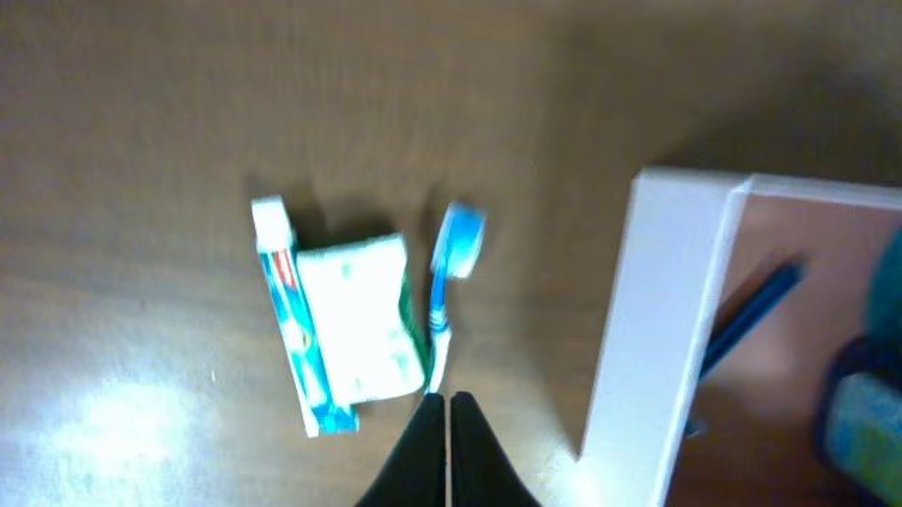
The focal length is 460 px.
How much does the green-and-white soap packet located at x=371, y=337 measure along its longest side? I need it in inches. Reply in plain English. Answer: 3 inches, roughly.
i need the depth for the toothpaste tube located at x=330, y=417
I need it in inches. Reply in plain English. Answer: That's 11 inches.
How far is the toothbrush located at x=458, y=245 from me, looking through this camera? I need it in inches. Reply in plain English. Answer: 10 inches, roughly.
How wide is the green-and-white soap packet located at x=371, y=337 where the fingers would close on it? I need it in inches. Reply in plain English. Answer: Probably around 2 inches.
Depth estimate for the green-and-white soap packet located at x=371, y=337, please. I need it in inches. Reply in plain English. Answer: 10 inches from the camera.
